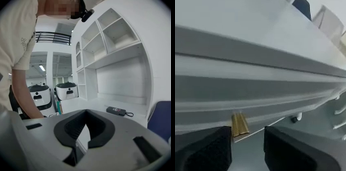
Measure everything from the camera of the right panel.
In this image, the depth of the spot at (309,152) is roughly 6.4 centimeters.
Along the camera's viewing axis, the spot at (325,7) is 80.0 centimeters out.
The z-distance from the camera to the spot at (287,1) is 43.2 centimeters.
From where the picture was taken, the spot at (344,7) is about 88.3 centimeters away.
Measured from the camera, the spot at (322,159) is 5.7 centimeters away.
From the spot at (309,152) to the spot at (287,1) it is 53.7 centimeters.
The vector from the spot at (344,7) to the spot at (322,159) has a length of 132.5 centimeters.
